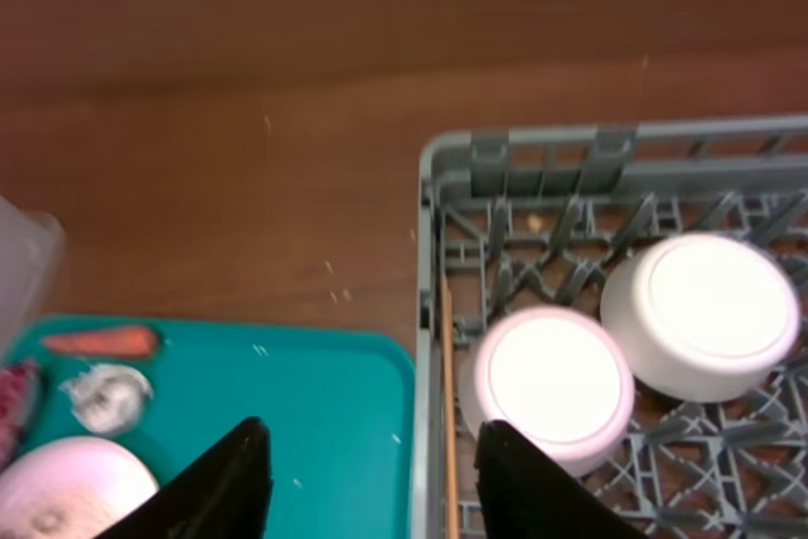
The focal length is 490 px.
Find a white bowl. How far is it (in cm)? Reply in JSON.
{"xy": [698, 304], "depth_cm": 31.1}
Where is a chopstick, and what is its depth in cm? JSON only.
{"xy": [452, 425], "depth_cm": 36.8}
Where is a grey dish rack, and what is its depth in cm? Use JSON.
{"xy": [548, 201], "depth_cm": 44.5}
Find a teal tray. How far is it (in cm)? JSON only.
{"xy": [325, 388], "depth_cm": 42.3}
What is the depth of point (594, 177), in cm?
41.2
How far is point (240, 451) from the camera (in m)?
0.08
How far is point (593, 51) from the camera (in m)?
0.52
